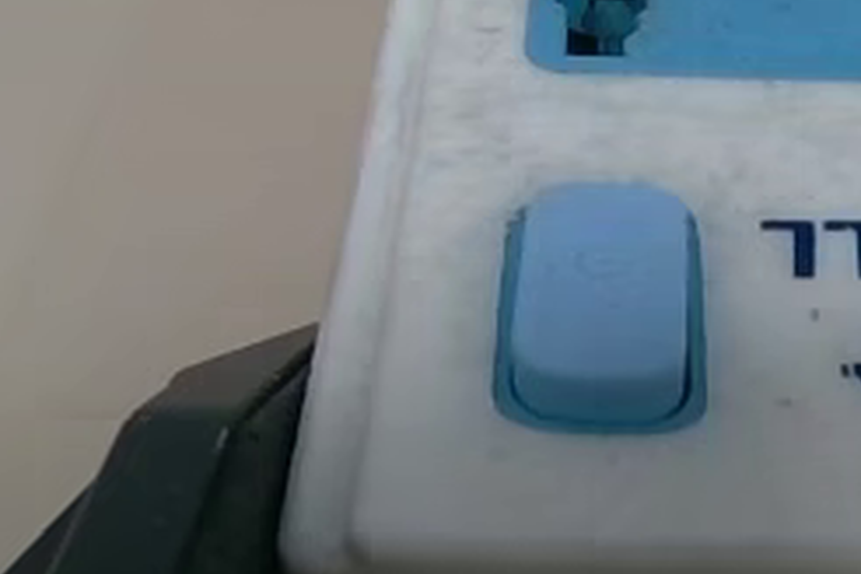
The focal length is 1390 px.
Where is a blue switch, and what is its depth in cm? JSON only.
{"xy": [589, 309], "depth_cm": 8.1}
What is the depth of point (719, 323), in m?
0.08
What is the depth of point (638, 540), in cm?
7.4
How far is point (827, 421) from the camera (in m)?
0.08
